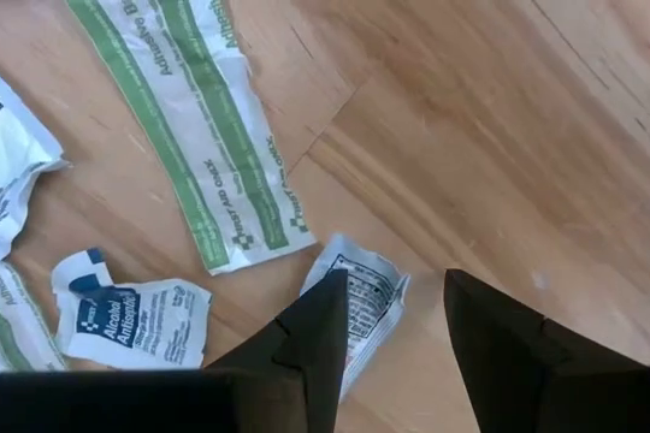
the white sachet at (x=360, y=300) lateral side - Left
